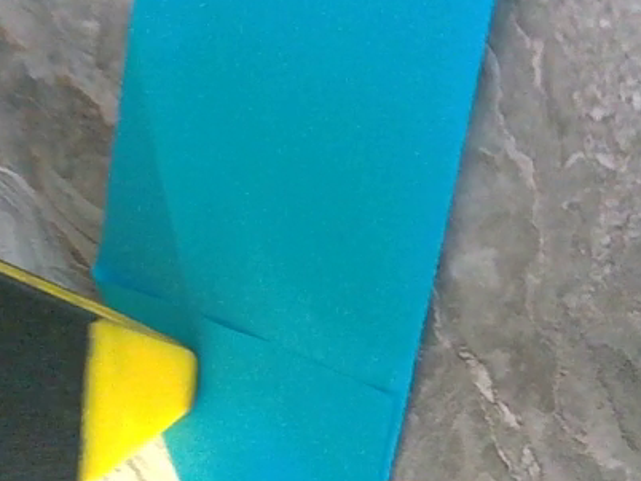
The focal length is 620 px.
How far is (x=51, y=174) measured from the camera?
18.4 centimetres

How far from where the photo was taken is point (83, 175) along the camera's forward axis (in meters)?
0.177

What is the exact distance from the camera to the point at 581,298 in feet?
0.371

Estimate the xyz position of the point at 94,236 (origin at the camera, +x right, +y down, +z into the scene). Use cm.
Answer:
(-6.5, -0.1, 17.5)

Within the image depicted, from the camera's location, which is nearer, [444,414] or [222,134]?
[444,414]

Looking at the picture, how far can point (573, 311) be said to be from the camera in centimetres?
11.4

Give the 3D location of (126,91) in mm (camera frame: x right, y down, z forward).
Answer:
(-52, -40, 168)

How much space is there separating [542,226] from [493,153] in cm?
1.7

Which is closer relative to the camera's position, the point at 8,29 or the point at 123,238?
the point at 123,238

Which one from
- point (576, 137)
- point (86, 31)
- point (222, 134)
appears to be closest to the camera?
point (576, 137)

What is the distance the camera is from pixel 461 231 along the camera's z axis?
0.124 metres

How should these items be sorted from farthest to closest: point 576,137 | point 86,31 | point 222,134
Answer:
point 86,31 > point 222,134 > point 576,137

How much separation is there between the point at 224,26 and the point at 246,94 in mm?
18

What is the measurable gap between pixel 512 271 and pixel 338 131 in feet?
0.153

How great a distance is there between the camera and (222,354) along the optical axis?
0.499 feet

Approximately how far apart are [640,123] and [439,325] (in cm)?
5.0

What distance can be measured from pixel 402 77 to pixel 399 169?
0.018m

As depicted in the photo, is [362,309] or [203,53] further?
[203,53]

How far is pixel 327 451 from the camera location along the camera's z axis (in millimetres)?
137

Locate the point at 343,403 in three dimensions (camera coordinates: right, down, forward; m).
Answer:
(0.005, 0.036, 0.135)

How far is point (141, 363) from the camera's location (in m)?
0.134

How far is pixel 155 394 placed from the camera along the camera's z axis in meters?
0.139

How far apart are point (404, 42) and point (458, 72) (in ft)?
0.044
